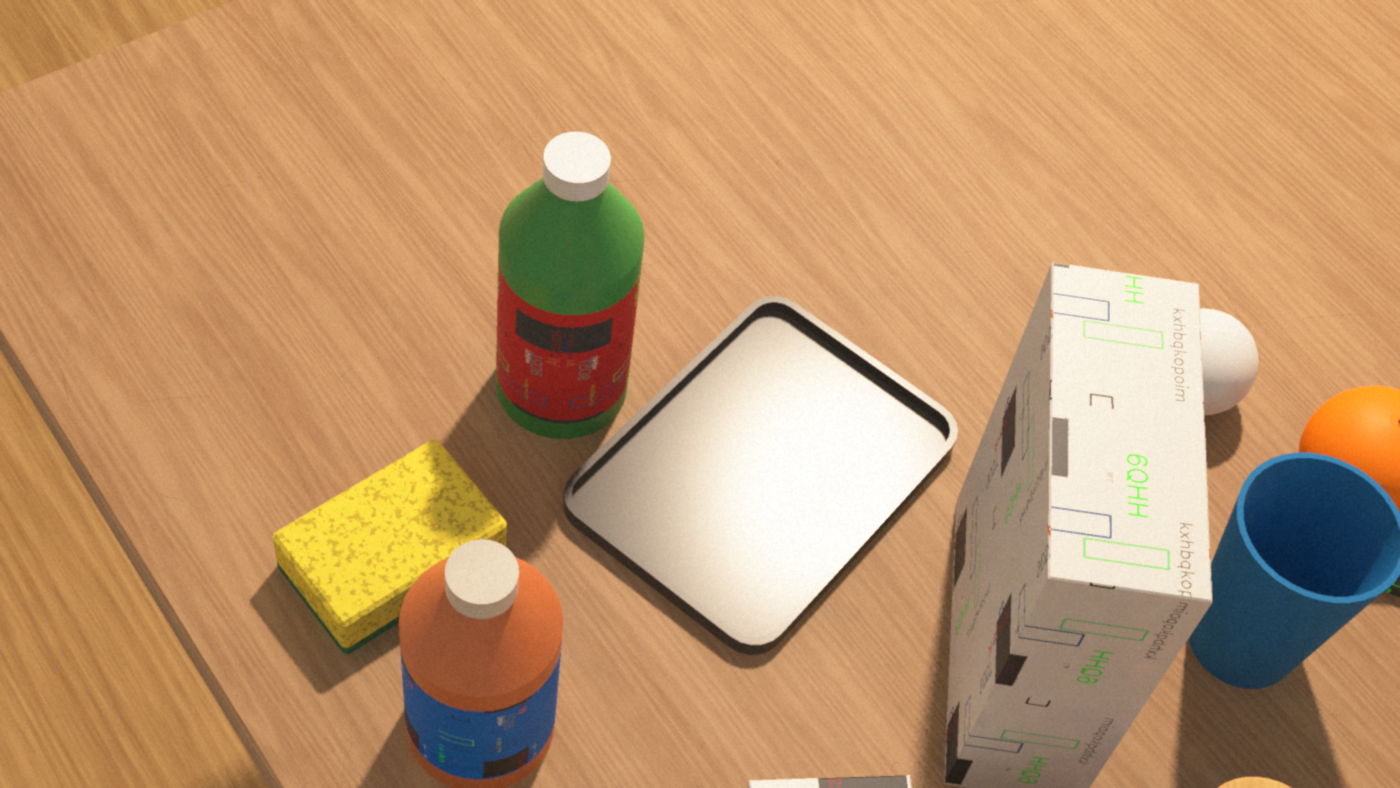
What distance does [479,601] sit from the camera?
796 mm

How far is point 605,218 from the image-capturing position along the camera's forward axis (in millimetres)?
904

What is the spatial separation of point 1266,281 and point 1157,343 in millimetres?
322

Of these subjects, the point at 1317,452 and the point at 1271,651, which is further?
the point at 1317,452

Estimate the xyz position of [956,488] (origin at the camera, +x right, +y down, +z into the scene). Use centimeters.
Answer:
(13.3, 4.9, 102.4)

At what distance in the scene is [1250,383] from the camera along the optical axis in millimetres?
1035

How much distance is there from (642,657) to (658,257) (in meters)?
0.24

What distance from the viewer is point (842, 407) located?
104.2 centimetres

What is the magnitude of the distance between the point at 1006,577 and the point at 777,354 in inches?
9.77

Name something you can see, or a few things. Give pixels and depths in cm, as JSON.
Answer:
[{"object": "bottle", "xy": [480, 667], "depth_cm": 81.7}, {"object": "box", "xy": [1079, 532], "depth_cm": 77.4}]

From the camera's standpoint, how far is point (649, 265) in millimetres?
1086

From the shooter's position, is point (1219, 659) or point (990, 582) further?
point (1219, 659)

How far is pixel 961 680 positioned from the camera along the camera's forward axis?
924 mm

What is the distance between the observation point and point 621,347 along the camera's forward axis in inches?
38.32

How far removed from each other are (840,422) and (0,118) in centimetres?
49.9

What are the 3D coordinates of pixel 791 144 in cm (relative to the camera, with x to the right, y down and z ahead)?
(5.3, -14.5, 114.5)

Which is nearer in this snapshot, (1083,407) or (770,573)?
(1083,407)

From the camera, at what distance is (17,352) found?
3.329 ft
